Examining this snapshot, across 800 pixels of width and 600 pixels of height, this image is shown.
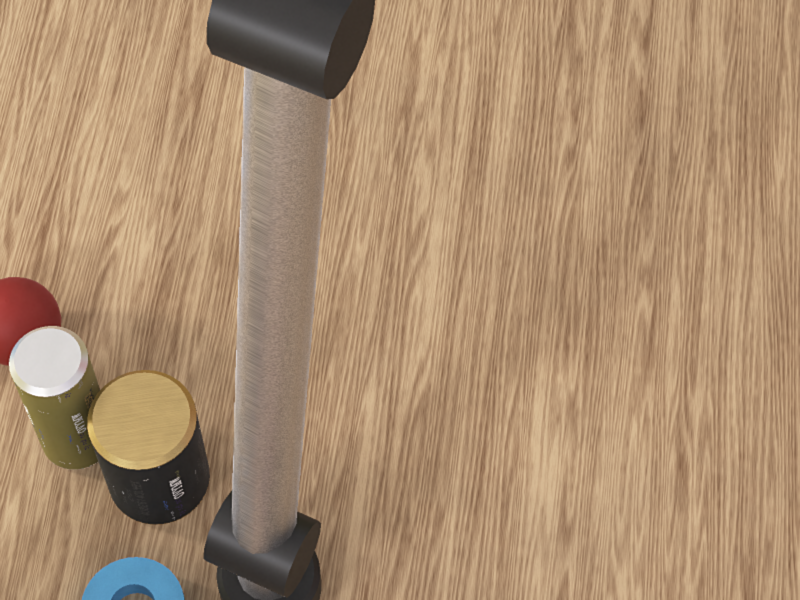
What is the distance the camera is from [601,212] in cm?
141.3

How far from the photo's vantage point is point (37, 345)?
1205 millimetres

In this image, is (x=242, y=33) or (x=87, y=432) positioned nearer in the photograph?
(x=242, y=33)

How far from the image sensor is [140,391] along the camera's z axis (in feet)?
3.989

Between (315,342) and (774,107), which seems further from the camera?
(774,107)

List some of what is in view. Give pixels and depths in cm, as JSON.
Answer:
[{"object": "ball", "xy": [23, 311], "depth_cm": 129.7}]

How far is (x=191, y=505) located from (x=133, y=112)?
35.5 cm

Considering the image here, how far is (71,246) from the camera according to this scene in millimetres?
1396

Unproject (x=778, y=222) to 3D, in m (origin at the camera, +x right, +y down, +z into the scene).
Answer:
(0.299, -0.061, 1.410)

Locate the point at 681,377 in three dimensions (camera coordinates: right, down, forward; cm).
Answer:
(21.2, 5.8, 134.5)

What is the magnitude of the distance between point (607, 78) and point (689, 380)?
0.920 ft

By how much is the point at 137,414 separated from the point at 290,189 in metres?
0.374

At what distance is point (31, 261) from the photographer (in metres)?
1.390

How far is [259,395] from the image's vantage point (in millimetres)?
1018

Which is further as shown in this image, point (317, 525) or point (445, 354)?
point (445, 354)

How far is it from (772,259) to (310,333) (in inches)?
20.68

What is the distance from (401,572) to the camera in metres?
1.271

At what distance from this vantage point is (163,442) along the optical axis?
3.930 ft
